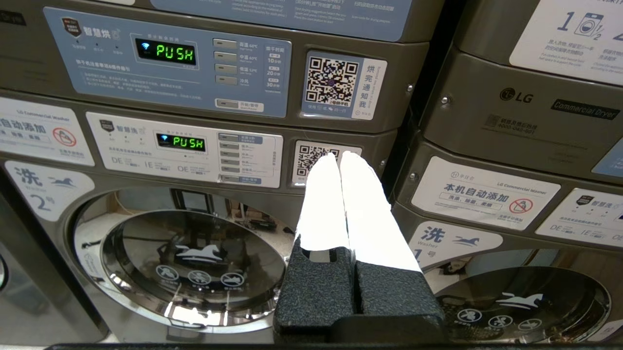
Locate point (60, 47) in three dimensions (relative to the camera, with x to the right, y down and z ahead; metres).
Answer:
(-0.303, -0.154, 0.381)

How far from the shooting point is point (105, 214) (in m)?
0.600

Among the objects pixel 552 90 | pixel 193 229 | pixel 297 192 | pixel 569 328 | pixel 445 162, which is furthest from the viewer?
pixel 569 328

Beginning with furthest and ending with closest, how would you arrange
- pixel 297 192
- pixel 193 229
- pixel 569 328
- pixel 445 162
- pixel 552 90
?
pixel 569 328 → pixel 193 229 → pixel 297 192 → pixel 445 162 → pixel 552 90

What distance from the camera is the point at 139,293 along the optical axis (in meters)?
0.781

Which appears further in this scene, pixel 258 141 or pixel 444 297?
pixel 444 297

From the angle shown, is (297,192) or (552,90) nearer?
(552,90)

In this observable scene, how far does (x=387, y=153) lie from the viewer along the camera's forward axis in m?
0.511

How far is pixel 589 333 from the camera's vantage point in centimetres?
74.2

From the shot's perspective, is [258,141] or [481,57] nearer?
[481,57]

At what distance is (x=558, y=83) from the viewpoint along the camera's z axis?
1.207 ft

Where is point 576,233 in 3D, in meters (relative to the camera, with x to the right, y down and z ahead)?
(0.431, 0.094, 0.518)

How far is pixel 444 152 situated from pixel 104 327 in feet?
3.980

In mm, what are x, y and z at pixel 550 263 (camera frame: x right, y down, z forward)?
(439, 162, 586)

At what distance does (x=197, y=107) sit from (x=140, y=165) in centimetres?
15.6

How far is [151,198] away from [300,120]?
1.036 ft

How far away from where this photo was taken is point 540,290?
66.2cm

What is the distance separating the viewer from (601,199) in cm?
46.7

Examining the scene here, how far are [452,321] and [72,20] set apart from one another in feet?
2.969

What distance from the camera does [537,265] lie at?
59.4cm

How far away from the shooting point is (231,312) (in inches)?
32.73

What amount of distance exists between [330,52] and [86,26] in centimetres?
28.2

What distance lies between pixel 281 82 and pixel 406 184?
0.873 feet
